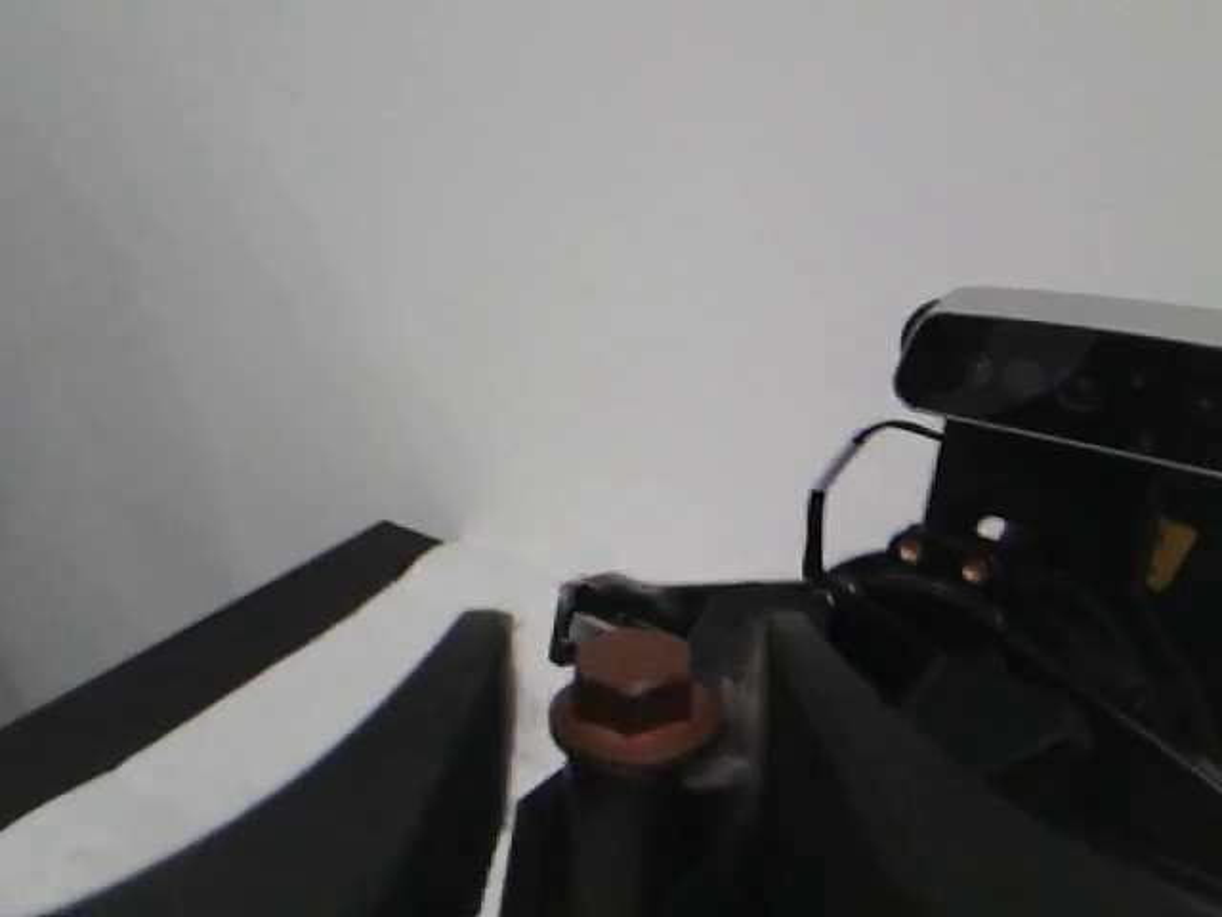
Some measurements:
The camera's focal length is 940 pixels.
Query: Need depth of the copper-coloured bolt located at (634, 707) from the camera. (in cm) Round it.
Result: 10 cm, roughly.
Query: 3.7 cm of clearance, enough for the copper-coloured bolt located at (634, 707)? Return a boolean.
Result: true
